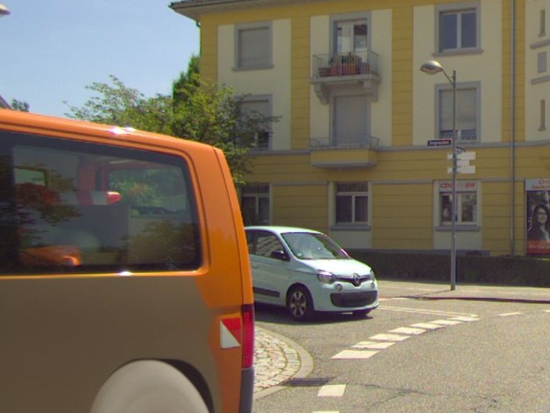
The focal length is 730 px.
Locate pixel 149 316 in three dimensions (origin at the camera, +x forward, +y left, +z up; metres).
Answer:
(3.58, 0.55, -0.48)

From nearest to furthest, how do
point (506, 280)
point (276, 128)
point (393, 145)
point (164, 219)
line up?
point (164, 219) → point (506, 280) → point (393, 145) → point (276, 128)

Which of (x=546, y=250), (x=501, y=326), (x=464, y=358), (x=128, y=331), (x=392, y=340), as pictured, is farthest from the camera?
(x=546, y=250)

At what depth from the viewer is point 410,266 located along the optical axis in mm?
22509

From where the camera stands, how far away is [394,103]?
29.1 m

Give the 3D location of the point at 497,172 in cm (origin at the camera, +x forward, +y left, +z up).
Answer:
(2682, -832, 128)

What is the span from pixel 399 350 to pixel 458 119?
20222mm

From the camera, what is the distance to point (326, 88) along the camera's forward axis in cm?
3075

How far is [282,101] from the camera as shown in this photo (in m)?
31.8

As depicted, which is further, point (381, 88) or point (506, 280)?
point (381, 88)

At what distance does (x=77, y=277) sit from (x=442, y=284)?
16620mm

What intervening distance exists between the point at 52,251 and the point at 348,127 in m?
27.4

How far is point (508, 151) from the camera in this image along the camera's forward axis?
1043 inches

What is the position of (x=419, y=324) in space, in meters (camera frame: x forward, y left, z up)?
(11.55, -2.28, -1.81)

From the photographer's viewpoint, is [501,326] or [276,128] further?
[276,128]

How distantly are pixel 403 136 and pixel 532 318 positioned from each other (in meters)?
17.3

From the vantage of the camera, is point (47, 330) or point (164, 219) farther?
point (164, 219)

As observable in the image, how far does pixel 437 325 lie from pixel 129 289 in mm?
8650

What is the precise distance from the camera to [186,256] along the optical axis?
3.96 m

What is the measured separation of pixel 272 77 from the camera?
32.1 meters

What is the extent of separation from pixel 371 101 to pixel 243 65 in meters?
6.27

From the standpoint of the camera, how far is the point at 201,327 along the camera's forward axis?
3.79m

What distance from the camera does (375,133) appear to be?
97.0ft
